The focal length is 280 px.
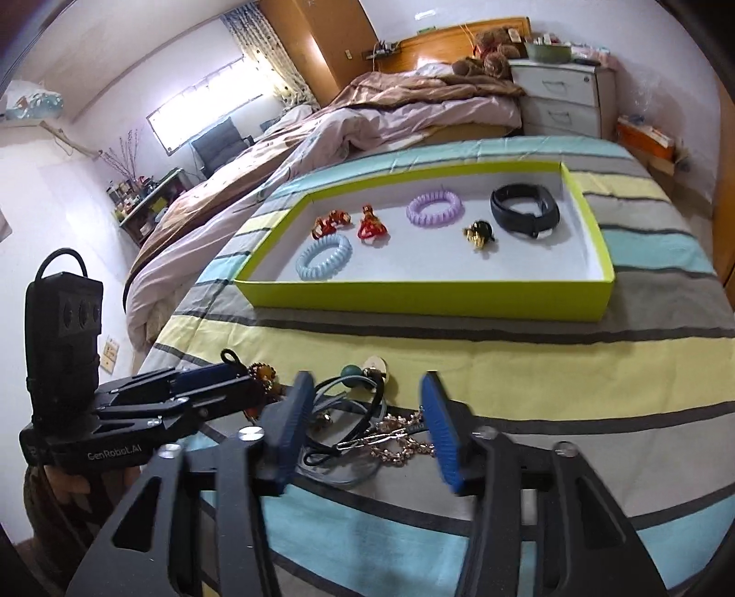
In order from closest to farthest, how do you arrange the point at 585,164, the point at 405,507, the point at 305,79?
1. the point at 405,507
2. the point at 585,164
3. the point at 305,79

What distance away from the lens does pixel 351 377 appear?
15.1 centimetres

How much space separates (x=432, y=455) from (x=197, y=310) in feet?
0.95

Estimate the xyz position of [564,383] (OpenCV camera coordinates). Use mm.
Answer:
(101, 38, 114)

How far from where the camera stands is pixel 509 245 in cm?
18.3

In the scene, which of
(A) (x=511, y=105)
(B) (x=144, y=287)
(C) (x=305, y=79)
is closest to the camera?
(B) (x=144, y=287)

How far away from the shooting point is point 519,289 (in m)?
0.13

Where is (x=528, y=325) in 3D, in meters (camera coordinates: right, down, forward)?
(0.093, 0.010, 0.142)

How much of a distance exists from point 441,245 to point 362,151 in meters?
0.75

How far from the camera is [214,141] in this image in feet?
6.69

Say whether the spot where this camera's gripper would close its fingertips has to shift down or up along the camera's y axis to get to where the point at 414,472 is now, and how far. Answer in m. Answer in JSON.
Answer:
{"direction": "down", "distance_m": 0.041}

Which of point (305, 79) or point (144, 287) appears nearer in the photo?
point (144, 287)

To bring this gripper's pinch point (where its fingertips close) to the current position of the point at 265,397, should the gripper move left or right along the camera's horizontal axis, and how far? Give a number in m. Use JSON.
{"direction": "left", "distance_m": 0.061}

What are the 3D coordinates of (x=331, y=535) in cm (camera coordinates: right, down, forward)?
(-1.7, 11.2, 10.5)

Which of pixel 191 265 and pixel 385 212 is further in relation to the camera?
pixel 191 265

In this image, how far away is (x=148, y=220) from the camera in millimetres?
1953

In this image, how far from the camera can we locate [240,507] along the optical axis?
0.157 ft

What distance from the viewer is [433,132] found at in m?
0.82

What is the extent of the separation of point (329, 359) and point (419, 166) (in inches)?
10.74

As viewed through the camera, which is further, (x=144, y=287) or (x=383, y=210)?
(x=144, y=287)

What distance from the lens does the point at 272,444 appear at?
74 mm

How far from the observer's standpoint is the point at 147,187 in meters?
1.84

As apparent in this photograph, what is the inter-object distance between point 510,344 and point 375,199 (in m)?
0.21

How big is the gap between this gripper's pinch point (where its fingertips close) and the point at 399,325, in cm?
5.9

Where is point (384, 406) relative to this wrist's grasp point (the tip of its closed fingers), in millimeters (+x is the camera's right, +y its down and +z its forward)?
(9, 16, 16)

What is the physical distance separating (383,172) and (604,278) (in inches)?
12.06

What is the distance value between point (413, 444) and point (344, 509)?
49mm
